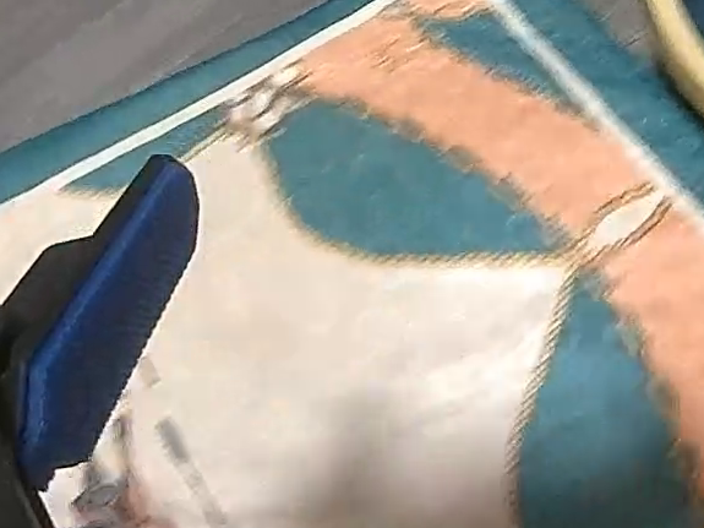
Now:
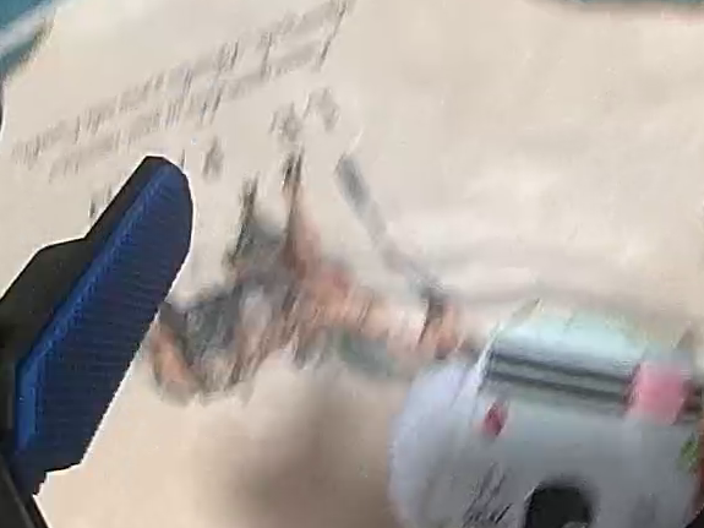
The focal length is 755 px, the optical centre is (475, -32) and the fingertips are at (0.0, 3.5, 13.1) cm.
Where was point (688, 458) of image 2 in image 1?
out of view
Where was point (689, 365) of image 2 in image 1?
out of view
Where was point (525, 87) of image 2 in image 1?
[328, 347]
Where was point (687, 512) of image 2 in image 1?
out of view
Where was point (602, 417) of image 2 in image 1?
out of view
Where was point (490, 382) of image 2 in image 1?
out of view
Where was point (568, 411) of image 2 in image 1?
out of view
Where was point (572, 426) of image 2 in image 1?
out of view
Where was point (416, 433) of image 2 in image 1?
out of view
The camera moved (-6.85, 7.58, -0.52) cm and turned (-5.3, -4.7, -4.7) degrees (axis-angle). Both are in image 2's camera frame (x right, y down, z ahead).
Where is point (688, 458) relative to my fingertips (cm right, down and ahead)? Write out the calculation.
Same point in image 1: out of view, so can't triangulate
Estimated depth: about 18.0 cm
Right of the camera: about 6.2 cm
Down from the camera: about 14.3 cm
Offset = (right, down, depth) - fingertips = (6.2, 14.3, 18.0) - (0.0, 3.5, 13.1) = (6.2, 10.8, 4.9) cm
Would closing now pinch that exact spot? no
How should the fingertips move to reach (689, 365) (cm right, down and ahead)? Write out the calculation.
Same point in image 1: out of view, so can't triangulate
Estimated depth: about 19.9 cm
Right of the camera: about 6.5 cm
Down from the camera: about 12.0 cm
Offset = (right, down, depth) - fingertips = (6.5, 12.0, 19.9) - (0.0, 3.5, 13.1) = (6.5, 8.5, 6.8) cm
Would closing now pinch that exact spot? no
